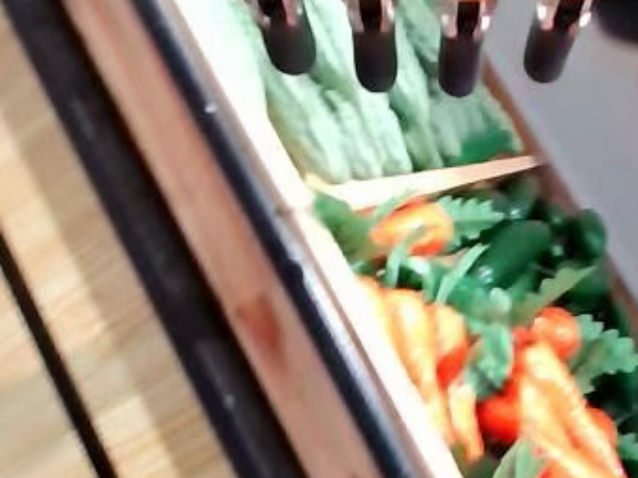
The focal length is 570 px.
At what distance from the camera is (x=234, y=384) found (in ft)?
0.795

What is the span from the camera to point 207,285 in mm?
249

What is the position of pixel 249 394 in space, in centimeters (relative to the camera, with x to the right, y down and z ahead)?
(-2.6, 6.2, 24.2)

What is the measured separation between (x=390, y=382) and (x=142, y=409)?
11.6 centimetres

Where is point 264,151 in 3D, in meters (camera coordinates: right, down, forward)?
(-0.020, -0.034, 0.223)

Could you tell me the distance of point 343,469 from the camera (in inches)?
8.65

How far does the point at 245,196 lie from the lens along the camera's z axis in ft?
0.725

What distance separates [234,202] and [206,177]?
0.67 inches

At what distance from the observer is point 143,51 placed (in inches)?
9.56

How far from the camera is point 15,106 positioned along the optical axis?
285 millimetres

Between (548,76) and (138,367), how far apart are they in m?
0.207

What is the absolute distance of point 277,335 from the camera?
0.227 m

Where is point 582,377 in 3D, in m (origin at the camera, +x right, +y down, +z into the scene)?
(0.193, 0.103, 0.394)

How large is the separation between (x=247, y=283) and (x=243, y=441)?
63 millimetres

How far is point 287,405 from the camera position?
0.233 meters

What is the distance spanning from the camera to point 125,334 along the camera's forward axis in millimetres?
268
